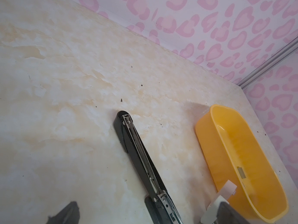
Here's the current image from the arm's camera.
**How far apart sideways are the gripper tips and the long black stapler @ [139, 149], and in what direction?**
0.9 centimetres left

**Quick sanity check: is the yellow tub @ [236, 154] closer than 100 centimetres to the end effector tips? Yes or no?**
Yes

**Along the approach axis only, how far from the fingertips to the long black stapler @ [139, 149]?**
About 13.4 centimetres

